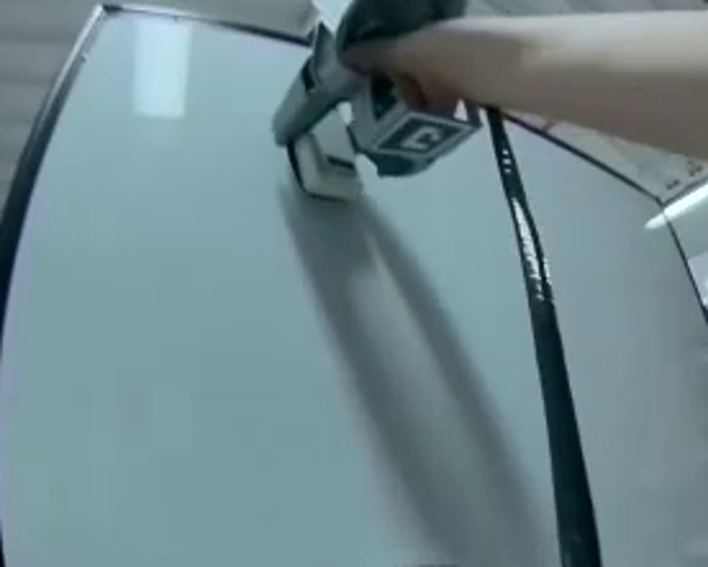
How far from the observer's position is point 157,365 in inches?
10.35

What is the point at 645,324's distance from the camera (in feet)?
1.758

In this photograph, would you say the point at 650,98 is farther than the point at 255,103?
No

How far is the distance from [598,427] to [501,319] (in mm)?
188

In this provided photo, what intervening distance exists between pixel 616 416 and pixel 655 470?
11.3 cm

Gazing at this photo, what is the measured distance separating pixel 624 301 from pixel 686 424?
9.66 inches

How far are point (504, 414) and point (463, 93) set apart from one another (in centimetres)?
28.2

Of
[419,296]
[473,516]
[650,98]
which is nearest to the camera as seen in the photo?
[650,98]

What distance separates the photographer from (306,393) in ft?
0.945

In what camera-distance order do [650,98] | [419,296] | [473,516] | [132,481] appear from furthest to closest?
[419,296]
[473,516]
[132,481]
[650,98]

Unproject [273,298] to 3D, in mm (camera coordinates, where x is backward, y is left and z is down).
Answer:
(-319, 65, 11)

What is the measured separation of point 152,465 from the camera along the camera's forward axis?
0.229 meters

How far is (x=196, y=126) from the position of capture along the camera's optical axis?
1.250 feet

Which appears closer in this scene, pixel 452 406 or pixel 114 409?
pixel 114 409

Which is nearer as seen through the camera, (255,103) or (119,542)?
(119,542)

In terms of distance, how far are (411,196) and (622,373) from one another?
37.7 cm

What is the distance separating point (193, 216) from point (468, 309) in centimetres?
27.1

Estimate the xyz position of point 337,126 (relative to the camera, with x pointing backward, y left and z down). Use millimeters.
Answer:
(-370, 18, -147)

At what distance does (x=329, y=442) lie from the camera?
27.5 centimetres

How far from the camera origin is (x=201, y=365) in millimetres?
273

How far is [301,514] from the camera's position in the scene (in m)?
0.241

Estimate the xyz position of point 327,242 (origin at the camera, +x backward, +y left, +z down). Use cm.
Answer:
(-36.6, 2.5, -3.8)

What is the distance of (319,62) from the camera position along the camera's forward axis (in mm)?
285
